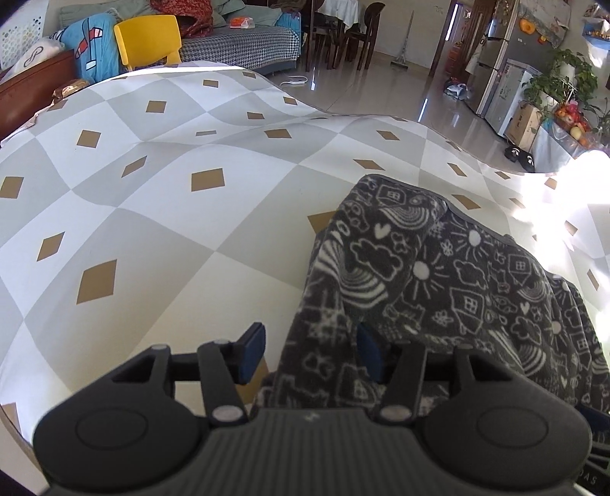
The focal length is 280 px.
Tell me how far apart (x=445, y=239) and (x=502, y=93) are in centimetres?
263.8

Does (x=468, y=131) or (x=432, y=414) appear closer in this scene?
(x=432, y=414)

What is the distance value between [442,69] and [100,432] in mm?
4813

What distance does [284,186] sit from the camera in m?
0.345

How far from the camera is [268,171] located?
361 millimetres

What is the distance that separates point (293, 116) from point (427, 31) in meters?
4.279

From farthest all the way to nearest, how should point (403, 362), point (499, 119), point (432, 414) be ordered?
point (499, 119) → point (403, 362) → point (432, 414)

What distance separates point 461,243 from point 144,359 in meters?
0.266

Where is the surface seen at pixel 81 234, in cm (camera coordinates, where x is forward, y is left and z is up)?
(27.3, 29.1, 3.7)

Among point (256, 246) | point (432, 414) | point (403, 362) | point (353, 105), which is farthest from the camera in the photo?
point (353, 105)

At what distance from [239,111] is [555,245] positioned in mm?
766

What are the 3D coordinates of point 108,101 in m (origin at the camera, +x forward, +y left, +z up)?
(0.427, 0.443, 0.354)

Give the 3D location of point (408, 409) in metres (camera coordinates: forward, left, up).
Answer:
(0.060, -0.024, -0.036)

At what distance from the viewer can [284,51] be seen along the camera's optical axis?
154.6 cm

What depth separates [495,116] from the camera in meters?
1.897

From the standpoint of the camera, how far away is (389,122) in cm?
63.0

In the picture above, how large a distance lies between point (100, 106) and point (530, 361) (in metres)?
0.803

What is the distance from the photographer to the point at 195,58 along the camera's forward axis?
0.834 meters

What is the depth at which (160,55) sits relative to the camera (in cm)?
63.1

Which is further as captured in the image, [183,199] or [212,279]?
[183,199]

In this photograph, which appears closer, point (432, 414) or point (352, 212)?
point (432, 414)

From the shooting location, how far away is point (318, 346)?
6.11 inches

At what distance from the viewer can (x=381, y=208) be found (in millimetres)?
228
